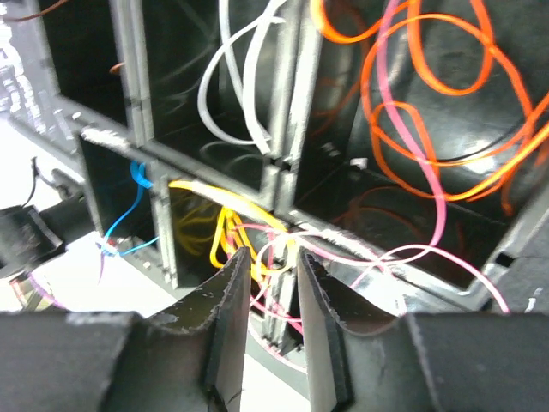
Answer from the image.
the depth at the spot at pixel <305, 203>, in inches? 8.0 in
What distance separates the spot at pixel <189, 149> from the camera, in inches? 9.5 in
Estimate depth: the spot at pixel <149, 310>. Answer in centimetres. 60.4 cm
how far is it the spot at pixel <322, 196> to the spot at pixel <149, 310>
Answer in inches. 19.9 in
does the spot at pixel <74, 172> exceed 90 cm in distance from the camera no
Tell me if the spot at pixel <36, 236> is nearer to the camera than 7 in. no
